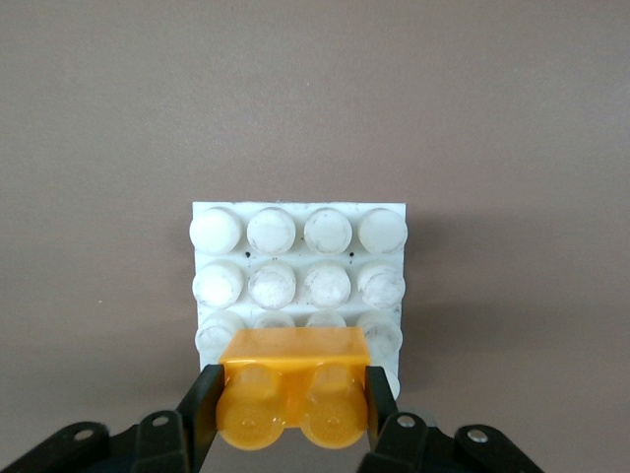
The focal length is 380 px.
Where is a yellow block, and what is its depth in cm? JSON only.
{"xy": [289, 376], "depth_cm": 15.2}
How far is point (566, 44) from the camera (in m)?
0.212
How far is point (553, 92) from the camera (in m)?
0.217
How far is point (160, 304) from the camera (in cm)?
23.5
